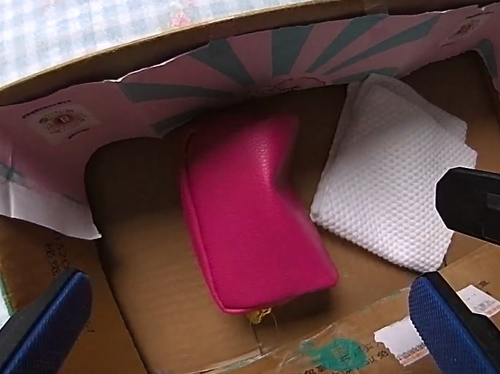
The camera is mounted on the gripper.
[INFO] the magenta leather pouch span: 10 centimeters.
[INFO] width across the magenta leather pouch: 6 centimeters.
[INFO] line length the white cloth @ 393,146 to the magenta leather pouch @ 257,243: 10 centimeters.
